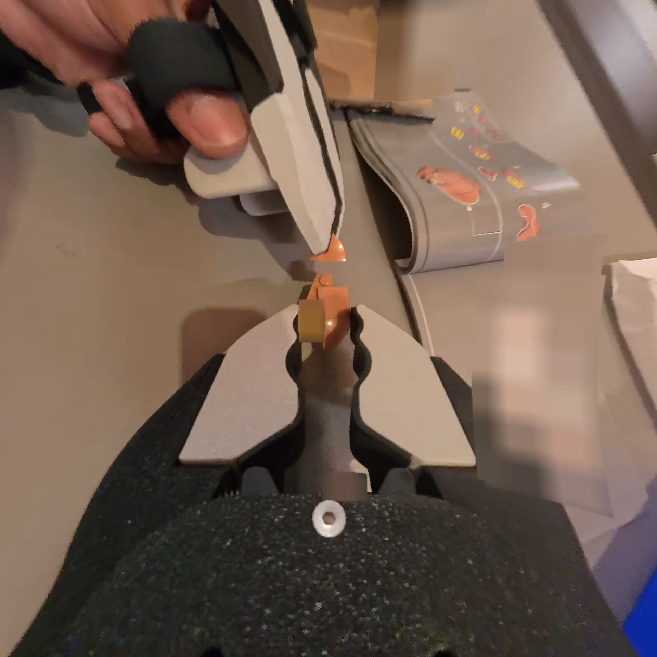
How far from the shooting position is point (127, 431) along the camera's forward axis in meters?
0.140

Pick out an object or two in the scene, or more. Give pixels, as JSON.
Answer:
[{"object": "small orange sub-assembly", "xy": [329, 302]}]

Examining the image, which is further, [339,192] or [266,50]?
[339,192]

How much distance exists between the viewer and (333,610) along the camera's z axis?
40mm

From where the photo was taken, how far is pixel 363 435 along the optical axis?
0.070 metres

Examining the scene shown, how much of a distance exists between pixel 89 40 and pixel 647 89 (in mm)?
501

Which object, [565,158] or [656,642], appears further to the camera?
[565,158]

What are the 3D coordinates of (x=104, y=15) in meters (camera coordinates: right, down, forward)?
(-0.079, -0.111, 0.098)

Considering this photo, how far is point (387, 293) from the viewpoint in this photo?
185mm

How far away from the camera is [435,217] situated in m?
0.160

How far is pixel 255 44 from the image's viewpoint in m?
0.088

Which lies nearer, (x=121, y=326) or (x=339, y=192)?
(x=339, y=192)

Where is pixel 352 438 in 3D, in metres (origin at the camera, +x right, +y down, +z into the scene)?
(0.007, 0.030, 0.076)

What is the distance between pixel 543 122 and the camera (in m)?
0.255

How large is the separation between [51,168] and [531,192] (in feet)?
0.970

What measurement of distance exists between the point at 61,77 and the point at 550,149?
35.3cm

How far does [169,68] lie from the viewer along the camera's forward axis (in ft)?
0.306

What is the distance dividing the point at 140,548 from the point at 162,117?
0.157 m
